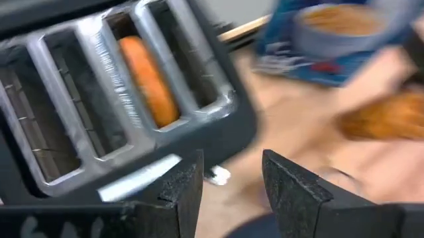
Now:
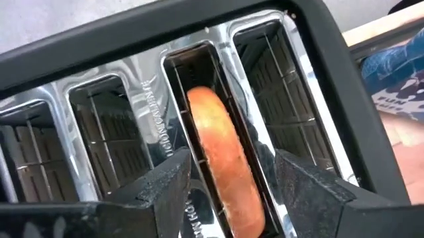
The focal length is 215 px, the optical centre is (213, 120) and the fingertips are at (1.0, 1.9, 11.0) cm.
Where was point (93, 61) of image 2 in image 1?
[56, 18]
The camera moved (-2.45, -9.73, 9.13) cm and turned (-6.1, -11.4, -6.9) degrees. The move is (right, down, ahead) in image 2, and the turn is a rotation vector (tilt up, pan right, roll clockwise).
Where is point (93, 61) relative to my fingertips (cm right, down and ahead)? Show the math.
Match in image 1: (56, 18)
Lens distortion: small
Without the rotation = (56, 18) rotated by (6.1, 11.4, 6.9) degrees = (120, -13)
Disparity in y = -13 - 61 = -74 px
Pixels from centre = -13 - 120 = -133 px
Depth = (focal length · move down - pixels from centre · move ahead) / disparity = (215 · (-9.73) - (-133) · 9.13) / (-74) = (-2091.95 - (-1214.29)) / (-74) = -877.66 / (-74) = 11.9 cm
Right of the camera = (x - centre x) · depth / focal length = (93 - 213) · 11.9 / 215 = -6.6 cm
Down from the camera = (y - centre y) · depth / focal length = (61 - 120) · 11.9 / 215 = -3.3 cm
Offset = (right, down, depth) - fingertips = (-6.6, -3.3, 11.9) - (1.0, 1.9, 11.0) = (-7.6, -5.2, 0.9) cm
Between the fingers? no
